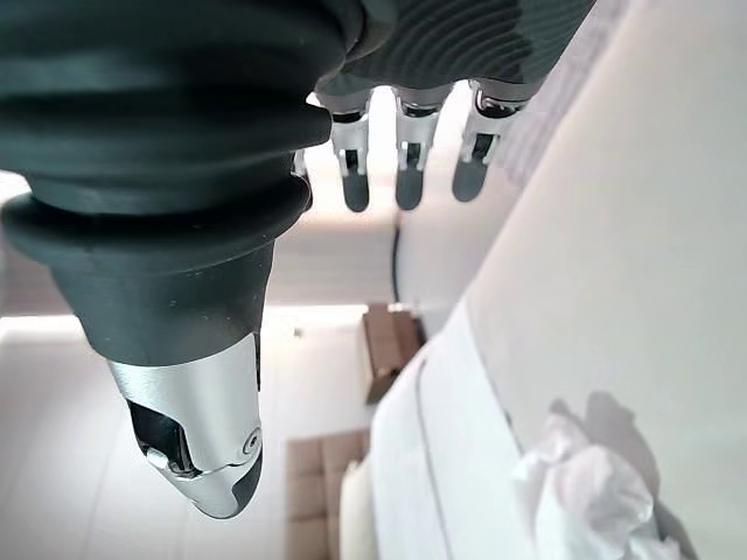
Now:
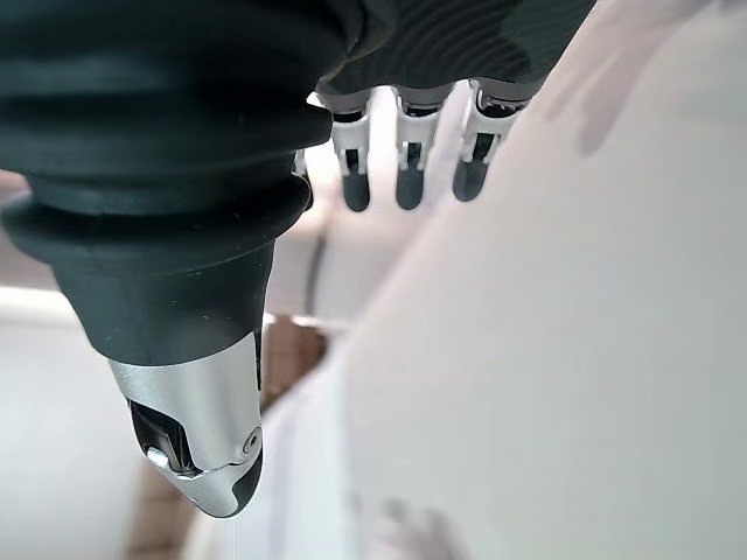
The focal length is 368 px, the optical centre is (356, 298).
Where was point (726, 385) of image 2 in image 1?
out of view
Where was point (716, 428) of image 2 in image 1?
out of view
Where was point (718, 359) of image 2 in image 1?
out of view
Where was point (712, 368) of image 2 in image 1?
out of view
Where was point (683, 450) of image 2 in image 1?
out of view
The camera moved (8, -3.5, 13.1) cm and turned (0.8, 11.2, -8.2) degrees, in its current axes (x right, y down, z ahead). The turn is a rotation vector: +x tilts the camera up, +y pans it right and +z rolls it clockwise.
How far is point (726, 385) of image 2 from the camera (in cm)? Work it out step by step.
In image 1: out of view, so can't triangulate
Depth by eye ≈ 19.1 cm
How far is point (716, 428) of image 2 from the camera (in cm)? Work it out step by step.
In image 1: out of view, so can't triangulate
Depth by eye ≈ 18.9 cm
